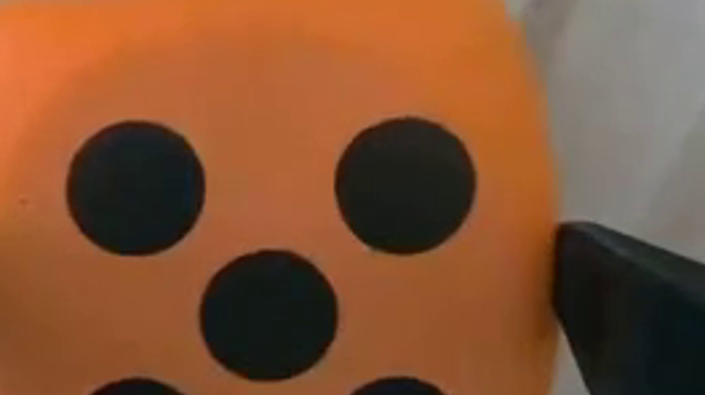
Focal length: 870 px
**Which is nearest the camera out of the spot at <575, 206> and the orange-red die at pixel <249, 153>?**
orange-red die at pixel <249, 153>

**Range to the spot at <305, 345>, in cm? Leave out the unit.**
11.0

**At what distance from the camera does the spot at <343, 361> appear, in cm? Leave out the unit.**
11.1

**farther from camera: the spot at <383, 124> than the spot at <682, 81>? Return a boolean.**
False

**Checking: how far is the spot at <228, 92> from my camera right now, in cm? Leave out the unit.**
10.2

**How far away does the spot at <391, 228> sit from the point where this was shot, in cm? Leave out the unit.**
10.9

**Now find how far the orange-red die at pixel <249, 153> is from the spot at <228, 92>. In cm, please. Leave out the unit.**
0.8

